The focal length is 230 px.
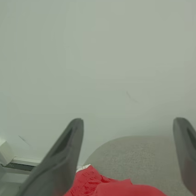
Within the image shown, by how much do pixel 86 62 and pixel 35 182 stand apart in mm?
547

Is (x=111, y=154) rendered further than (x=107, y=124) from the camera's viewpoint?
No

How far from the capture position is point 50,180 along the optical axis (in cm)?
7.5

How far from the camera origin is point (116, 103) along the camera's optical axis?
2.065 ft

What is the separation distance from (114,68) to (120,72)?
19 millimetres

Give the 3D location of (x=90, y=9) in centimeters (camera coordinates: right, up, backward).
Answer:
(-1.7, 20.3, -53.6)

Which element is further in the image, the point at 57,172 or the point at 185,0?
the point at 185,0

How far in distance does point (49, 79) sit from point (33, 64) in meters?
0.061

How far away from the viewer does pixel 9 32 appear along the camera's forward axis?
2.159ft

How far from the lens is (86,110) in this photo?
0.686 meters

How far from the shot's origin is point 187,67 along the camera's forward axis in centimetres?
50.2

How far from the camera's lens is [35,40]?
63.8 centimetres

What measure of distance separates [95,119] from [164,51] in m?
0.299

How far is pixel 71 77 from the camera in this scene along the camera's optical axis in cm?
65.0

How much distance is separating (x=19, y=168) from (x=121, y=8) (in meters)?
0.764

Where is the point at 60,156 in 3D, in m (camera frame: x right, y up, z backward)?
(-0.014, -0.022, -0.083)

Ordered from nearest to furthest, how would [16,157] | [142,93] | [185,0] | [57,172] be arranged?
[57,172] → [185,0] → [142,93] → [16,157]

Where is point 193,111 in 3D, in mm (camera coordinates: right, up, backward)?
(243, -33, -543)

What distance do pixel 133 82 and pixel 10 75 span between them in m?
0.399

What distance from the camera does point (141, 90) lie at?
580mm

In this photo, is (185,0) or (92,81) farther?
(92,81)

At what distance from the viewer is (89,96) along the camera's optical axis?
0.655 meters

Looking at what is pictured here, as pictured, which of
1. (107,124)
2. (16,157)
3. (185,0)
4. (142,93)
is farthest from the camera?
(16,157)
